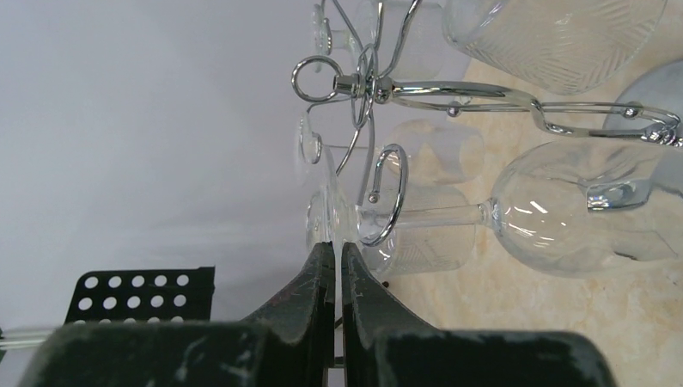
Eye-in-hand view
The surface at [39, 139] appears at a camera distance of 0.648 meters.
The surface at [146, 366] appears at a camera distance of 0.032 meters.
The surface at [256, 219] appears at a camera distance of 0.843 meters.
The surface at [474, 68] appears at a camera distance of 0.671 meters.
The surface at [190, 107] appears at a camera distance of 0.655 meters.
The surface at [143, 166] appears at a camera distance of 0.711 meters.
